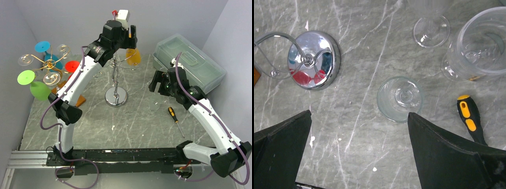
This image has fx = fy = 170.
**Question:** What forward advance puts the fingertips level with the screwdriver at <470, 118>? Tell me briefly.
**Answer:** Looks like 7.4 cm.

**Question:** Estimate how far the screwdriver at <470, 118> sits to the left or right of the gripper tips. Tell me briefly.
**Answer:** About 18.7 cm to the right.

